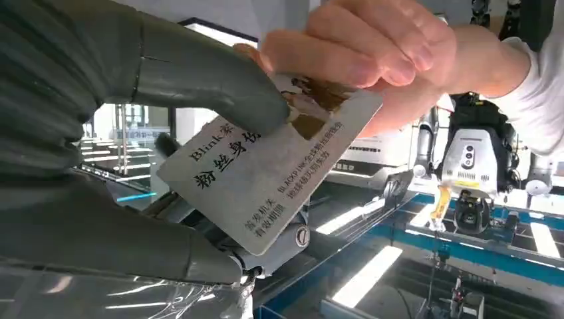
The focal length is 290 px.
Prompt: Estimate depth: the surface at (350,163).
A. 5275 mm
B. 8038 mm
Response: B. 8038 mm

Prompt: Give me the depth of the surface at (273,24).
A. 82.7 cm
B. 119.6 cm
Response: B. 119.6 cm

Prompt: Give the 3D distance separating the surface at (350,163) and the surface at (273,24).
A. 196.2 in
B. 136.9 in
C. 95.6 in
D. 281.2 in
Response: D. 281.2 in

